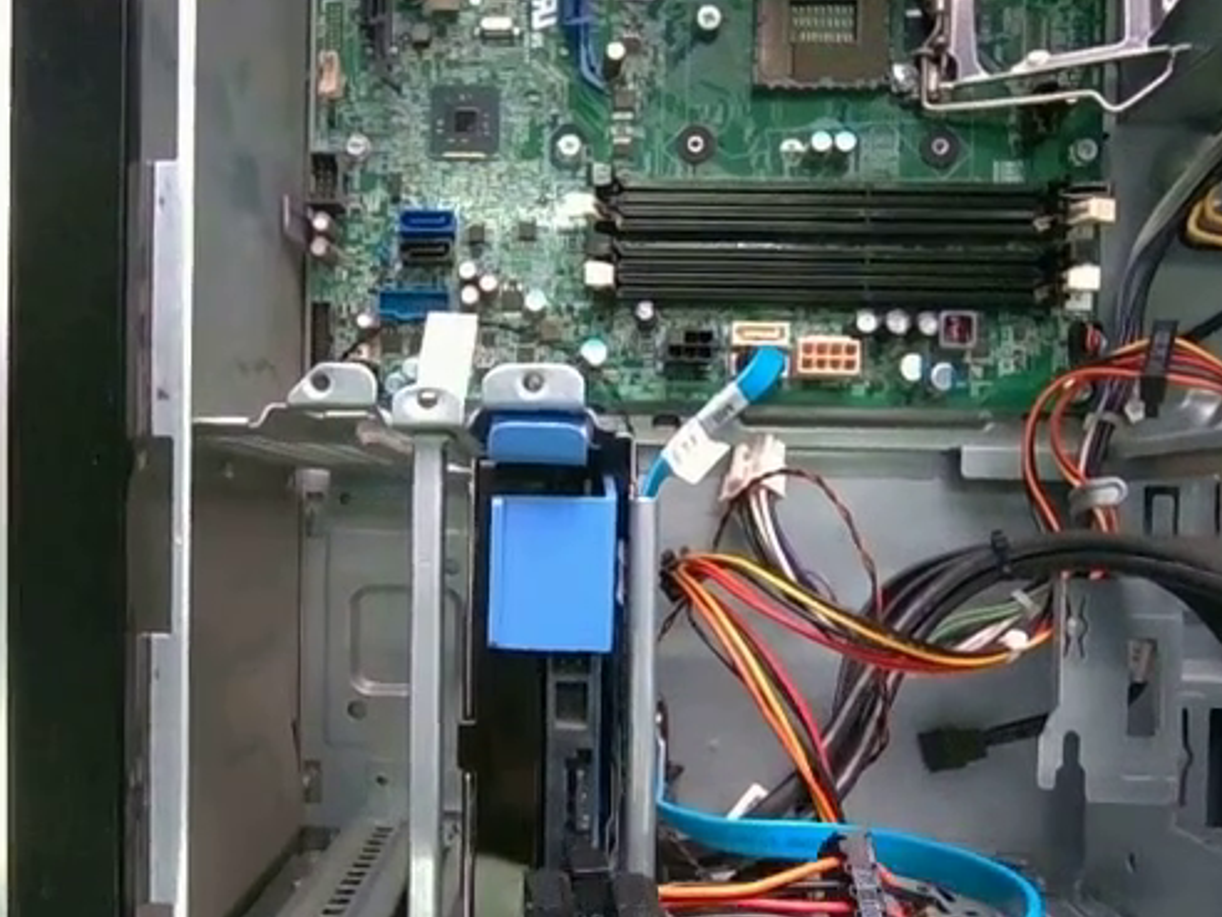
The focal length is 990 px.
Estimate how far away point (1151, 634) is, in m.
0.261
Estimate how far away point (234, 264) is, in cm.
25.3
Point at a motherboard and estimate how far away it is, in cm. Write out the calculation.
Pixel: (651, 150)
Edge pixels: (314, 165), (1101, 171)
Size in the image = sqrt((1101 - 314)**2 + (171 - 165)**2) = 787 px
Physical size ~ 24.3 cm
Distance from the camera = focal length * physical size / size in the image = 990 * 24.3 / 787 = 30.6 cm
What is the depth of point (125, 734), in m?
0.156
